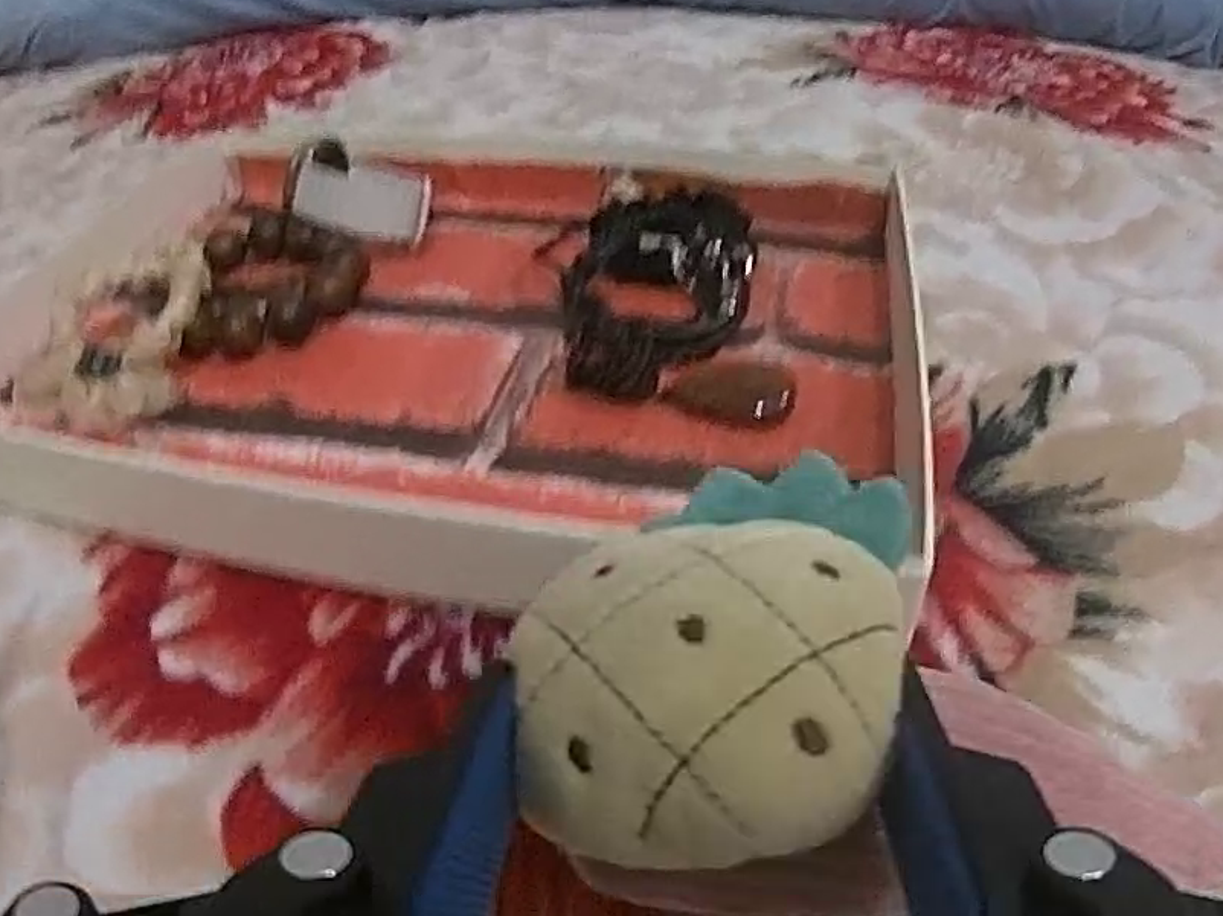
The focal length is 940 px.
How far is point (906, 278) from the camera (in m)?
0.312
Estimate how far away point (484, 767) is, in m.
0.097
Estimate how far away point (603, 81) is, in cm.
56.4
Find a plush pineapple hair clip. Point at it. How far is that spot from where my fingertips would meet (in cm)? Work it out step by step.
Where the fingertips would meet: at (699, 691), depth ≈ 12.9 cm
Plush pineapple hair clip: at (709, 672), depth ≈ 10.5 cm
Ahead = object depth - fingertip depth = 10.5 - 12.9 = -2.4 cm
Right of the fingertips ≈ 0.1 cm
Down from the fingertips ≈ -0.9 cm
Straight-line distance = √(ahead² + right² + down²) = √((-2.4)² + 0.1² + (-0.9)²) = 2.6 cm
